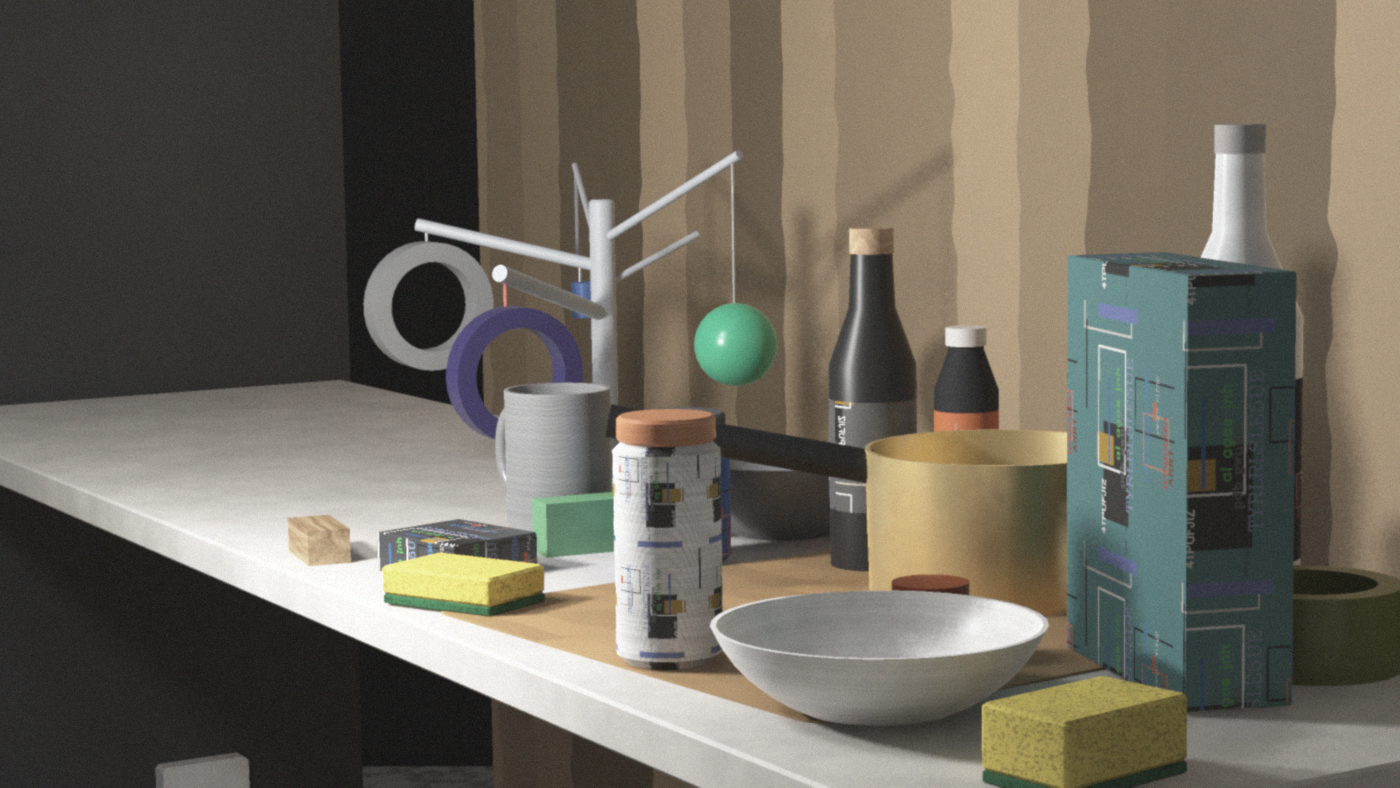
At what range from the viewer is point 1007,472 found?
1626mm

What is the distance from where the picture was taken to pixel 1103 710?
4.067 ft

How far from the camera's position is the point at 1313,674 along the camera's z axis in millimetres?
1451

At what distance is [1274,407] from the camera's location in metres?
1.38

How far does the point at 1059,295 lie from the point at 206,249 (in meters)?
1.13

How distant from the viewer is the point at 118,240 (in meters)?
2.89

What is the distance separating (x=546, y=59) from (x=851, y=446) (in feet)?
4.37

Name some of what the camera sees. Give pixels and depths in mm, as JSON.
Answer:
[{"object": "pot", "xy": [943, 503], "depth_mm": 1640}, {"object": "sponge", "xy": [1085, 736], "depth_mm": 1226}]

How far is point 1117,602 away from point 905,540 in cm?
21.8

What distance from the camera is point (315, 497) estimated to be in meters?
2.17

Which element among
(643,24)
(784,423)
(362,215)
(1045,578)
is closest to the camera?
(1045,578)

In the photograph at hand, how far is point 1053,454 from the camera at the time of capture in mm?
1779

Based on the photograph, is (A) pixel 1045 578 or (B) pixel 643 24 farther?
(B) pixel 643 24

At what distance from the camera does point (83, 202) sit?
2.87 meters

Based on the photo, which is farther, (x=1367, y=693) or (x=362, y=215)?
(x=362, y=215)

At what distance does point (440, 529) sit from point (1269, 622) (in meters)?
0.66

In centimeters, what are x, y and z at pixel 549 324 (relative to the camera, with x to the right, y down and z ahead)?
(-11.8, -5.5, 208.8)

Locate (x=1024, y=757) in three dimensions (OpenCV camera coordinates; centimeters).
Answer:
(15.1, 17.0, 124.0)
